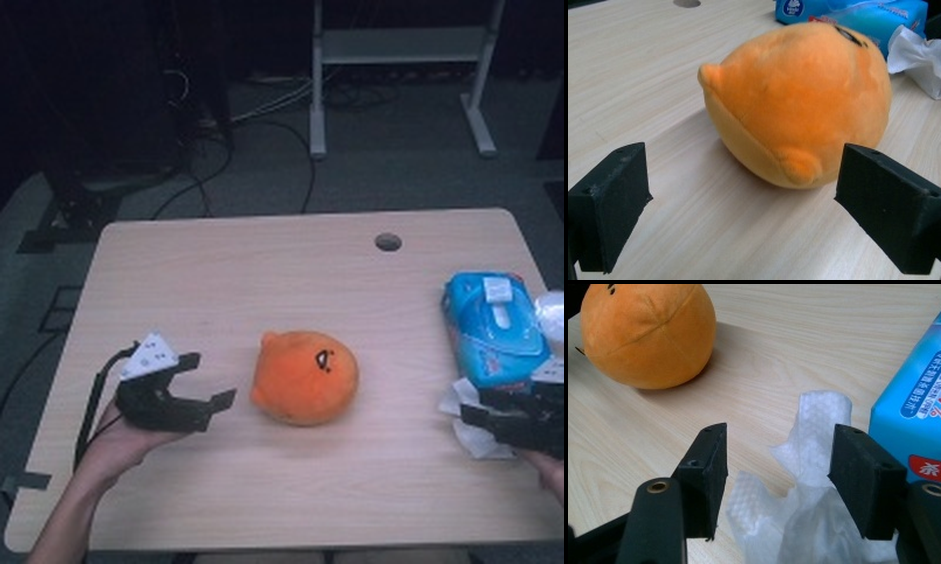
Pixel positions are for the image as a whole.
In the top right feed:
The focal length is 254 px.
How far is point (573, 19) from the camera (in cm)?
37.5
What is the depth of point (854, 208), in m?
0.091
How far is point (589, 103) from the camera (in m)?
0.258
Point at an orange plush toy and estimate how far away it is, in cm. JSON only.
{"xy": [799, 99], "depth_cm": 14.6}
